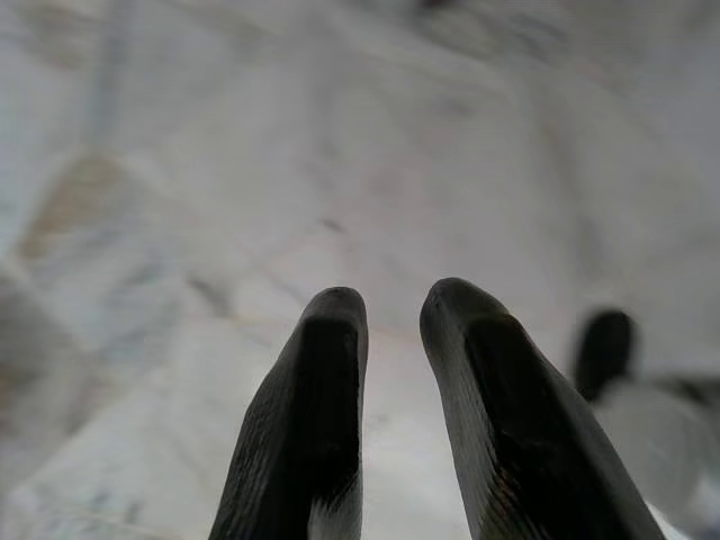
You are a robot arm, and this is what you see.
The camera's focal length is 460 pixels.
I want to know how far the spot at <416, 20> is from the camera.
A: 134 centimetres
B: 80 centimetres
B

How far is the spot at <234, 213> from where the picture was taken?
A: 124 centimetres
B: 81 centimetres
B

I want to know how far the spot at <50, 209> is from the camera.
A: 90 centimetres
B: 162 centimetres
A

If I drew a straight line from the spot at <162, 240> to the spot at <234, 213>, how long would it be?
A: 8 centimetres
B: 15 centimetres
B

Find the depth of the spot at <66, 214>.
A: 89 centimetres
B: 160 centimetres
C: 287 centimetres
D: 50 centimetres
A

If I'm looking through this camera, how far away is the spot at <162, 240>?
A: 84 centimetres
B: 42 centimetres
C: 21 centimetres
A

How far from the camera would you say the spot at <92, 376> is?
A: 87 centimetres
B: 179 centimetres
A

